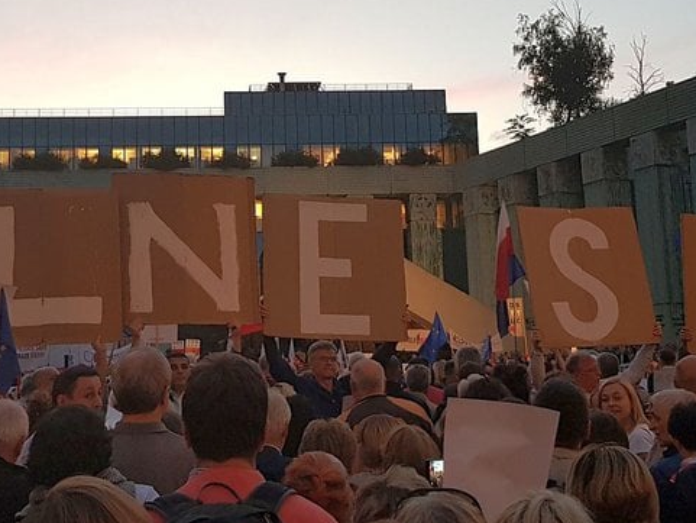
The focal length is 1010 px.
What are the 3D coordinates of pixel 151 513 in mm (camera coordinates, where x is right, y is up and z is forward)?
(-613, -783, 3071)

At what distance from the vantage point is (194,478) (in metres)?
3.20

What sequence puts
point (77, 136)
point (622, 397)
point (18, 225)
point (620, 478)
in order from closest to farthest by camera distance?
point (620, 478) → point (622, 397) → point (18, 225) → point (77, 136)

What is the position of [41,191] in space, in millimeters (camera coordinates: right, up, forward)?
(-2426, 548, 7919)

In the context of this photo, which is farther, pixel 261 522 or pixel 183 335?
pixel 183 335

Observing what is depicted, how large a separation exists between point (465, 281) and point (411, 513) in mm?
44857

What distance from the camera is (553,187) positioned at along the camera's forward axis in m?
34.7

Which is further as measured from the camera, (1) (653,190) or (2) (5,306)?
(1) (653,190)

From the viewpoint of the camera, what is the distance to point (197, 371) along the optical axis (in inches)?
133

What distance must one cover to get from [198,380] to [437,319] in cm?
1107

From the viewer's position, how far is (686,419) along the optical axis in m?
4.76

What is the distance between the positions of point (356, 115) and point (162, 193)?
59.3m

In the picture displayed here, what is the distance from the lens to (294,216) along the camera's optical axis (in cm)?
790

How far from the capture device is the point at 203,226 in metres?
7.77

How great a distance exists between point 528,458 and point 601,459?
701 mm

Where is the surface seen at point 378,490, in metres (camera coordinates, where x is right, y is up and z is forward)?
(0.10, -0.74, 3.23)

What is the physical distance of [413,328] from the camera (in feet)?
106

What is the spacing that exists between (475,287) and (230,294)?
30983 millimetres

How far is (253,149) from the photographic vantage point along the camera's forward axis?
6528 cm

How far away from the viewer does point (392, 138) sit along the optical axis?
6613 cm

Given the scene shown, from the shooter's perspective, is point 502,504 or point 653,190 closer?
point 502,504

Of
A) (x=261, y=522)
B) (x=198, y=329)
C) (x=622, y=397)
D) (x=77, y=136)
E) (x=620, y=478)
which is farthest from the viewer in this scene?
(x=77, y=136)

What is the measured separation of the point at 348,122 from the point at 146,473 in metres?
62.3
